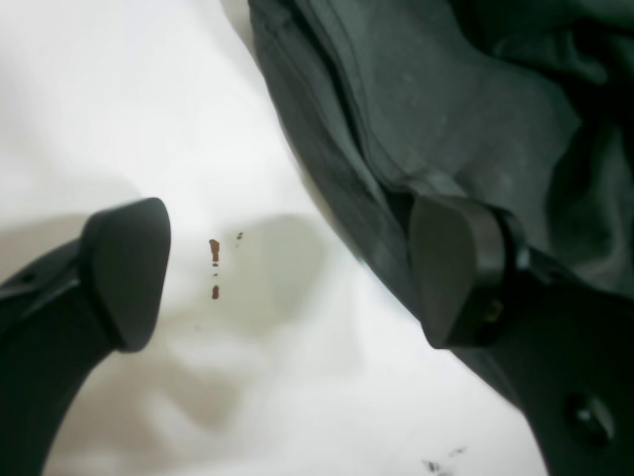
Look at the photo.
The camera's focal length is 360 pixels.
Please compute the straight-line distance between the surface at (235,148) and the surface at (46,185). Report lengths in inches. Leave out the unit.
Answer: 3.0
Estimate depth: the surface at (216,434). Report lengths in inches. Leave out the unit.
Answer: 5.3
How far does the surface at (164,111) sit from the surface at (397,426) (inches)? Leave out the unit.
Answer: 6.1
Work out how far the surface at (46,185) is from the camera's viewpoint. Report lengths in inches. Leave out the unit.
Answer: 5.4
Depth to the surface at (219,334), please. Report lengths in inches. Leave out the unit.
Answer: 5.4
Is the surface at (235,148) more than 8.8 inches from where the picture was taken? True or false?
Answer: False.
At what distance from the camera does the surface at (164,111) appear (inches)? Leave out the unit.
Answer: 5.6
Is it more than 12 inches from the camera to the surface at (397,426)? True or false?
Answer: False.
